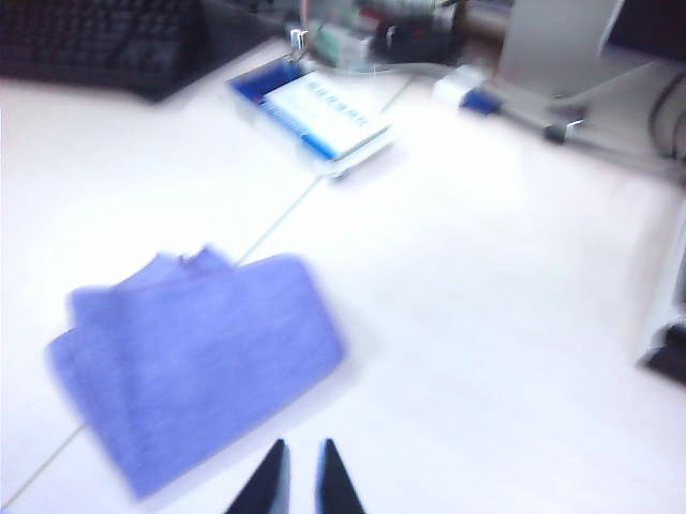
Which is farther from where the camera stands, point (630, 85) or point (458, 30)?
point (458, 30)

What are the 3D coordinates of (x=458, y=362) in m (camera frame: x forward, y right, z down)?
(0.373, 0.083, 0.082)

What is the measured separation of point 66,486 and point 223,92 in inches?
17.52

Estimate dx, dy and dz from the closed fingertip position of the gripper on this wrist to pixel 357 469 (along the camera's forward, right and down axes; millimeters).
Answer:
(229, 14, 105)

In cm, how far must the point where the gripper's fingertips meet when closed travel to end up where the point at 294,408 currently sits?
26.7

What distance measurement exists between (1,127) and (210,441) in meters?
0.464

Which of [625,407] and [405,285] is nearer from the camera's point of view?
[625,407]

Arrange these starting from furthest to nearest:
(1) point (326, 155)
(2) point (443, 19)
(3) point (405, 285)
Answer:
1. (2) point (443, 19)
2. (1) point (326, 155)
3. (3) point (405, 285)

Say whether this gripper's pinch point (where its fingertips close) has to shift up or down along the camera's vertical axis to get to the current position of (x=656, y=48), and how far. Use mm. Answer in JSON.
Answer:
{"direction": "up", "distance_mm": 170}

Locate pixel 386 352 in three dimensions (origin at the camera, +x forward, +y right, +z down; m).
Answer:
(0.378, 0.029, 0.076)

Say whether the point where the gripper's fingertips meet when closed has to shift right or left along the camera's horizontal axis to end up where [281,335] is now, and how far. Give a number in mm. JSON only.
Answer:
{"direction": "left", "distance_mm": 42}

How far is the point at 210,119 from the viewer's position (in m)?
0.561

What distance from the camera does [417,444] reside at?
0.335 metres

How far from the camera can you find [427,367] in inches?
14.59

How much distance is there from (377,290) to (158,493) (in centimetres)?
21.6

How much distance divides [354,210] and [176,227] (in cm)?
16.9

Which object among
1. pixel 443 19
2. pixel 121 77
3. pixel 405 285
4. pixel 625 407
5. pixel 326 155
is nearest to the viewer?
pixel 625 407

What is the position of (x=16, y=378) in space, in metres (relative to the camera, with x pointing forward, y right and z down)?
(0.365, -0.248, 0.092)

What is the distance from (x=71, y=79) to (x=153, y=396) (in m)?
0.427

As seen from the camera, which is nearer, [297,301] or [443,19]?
[297,301]

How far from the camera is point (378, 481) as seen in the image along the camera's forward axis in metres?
0.320

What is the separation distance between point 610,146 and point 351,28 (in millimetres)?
344

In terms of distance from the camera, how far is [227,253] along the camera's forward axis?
0.439 m

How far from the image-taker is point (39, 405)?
0.352m

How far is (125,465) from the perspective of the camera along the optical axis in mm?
309

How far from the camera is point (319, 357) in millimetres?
350

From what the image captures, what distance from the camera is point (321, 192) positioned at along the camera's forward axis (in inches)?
19.24
